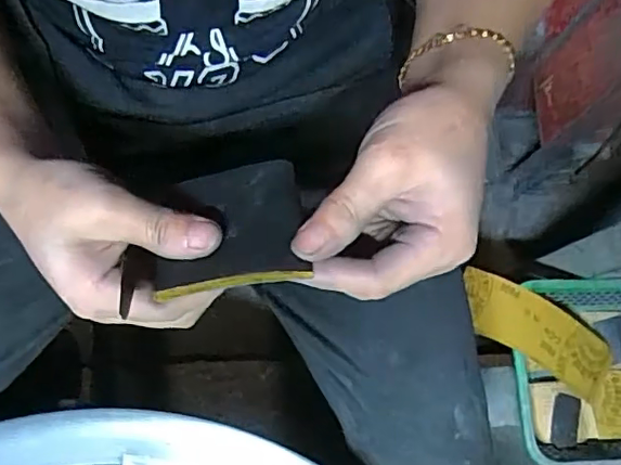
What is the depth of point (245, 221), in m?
0.305
